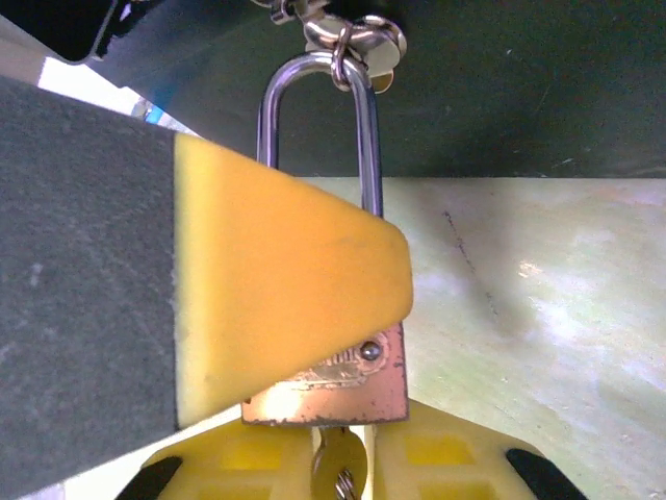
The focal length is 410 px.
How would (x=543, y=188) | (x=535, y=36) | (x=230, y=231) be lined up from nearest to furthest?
1. (x=230, y=231)
2. (x=535, y=36)
3. (x=543, y=188)

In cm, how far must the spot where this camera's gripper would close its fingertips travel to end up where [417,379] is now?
3.1

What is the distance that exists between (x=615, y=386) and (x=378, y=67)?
87 millimetres

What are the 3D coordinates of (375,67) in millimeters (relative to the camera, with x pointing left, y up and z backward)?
(-9, 40, -88)

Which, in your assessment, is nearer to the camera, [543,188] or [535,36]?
[535,36]

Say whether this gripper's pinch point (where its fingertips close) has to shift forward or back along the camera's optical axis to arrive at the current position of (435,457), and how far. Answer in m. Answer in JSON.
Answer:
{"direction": "back", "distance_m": 0.020}

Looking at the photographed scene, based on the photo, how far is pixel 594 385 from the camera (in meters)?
0.09

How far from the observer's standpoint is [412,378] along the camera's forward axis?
0.12 meters

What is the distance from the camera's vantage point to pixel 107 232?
0.160ft

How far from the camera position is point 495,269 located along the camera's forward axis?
4.50 inches

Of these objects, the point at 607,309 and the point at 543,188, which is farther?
the point at 543,188

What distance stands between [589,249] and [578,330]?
2.1 centimetres

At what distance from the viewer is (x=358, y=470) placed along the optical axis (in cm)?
8.3

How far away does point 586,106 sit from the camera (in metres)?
0.09

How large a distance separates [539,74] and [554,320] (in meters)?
0.06

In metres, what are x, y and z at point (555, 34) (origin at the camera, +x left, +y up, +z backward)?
(-0.040, 0.039, -0.073)

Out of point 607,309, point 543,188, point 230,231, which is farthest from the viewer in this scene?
point 543,188

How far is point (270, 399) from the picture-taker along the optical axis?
6.8 centimetres

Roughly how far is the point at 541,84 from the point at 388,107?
0.125 feet

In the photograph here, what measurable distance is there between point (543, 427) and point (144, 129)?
10.1cm

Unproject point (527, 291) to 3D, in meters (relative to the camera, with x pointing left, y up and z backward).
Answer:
(-0.051, -0.011, -0.107)

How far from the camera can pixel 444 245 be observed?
0.13 metres

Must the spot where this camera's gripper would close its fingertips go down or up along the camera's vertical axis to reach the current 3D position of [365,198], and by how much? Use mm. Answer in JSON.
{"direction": "up", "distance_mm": 46}

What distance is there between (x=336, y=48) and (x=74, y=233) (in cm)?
6.2

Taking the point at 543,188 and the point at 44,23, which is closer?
the point at 44,23

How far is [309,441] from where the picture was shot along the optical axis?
0.227 feet

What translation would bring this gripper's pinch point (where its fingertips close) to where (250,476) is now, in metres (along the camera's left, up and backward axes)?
(0.014, 0.003, 0.034)
